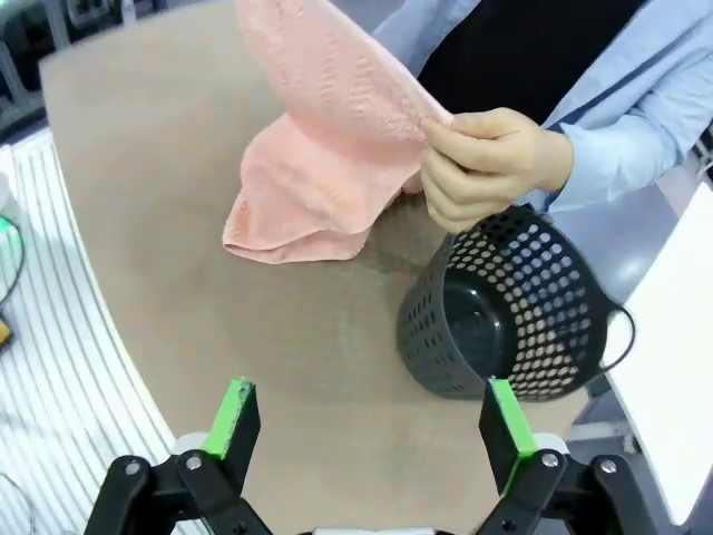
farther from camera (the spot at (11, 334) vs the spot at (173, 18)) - the spot at (173, 18)
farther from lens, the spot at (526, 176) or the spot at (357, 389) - the spot at (357, 389)
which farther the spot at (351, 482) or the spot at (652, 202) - the spot at (652, 202)
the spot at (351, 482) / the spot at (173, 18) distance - 98.6 cm
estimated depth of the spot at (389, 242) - 64.1 cm
